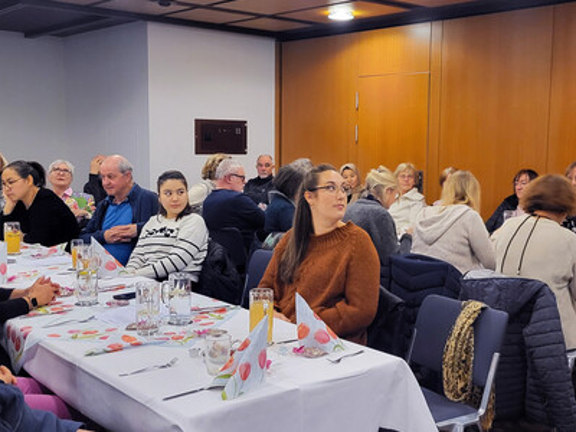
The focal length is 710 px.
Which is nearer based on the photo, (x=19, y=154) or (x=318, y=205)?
(x=318, y=205)

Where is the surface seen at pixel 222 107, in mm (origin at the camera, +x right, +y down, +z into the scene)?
(-779, -1304, 8591)

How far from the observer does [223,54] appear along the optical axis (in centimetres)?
851

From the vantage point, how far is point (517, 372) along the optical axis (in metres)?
3.07

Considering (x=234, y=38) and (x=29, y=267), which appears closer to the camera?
(x=29, y=267)

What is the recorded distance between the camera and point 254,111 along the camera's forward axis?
8.88m

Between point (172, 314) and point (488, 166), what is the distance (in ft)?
16.4

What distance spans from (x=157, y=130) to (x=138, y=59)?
2.74ft

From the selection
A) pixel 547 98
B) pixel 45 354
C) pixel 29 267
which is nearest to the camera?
pixel 45 354

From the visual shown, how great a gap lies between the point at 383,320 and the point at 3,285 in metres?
1.90

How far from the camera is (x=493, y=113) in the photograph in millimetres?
6863

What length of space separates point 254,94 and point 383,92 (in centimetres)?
176

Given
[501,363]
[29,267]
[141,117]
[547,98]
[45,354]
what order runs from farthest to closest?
[141,117], [547,98], [29,267], [501,363], [45,354]

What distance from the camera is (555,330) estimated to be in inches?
115

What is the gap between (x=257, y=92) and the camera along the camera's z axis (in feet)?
29.1

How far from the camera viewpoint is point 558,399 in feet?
9.63

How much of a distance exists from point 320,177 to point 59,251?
2133mm

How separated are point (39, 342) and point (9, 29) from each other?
25.9 feet

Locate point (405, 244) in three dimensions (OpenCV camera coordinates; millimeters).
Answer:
(902, 216, 5400)

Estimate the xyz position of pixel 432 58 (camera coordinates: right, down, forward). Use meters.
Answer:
(1.52, -1.65, 7.34)

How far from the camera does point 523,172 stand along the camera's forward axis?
603cm

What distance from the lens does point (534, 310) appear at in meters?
2.94

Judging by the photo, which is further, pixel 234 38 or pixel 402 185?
pixel 234 38
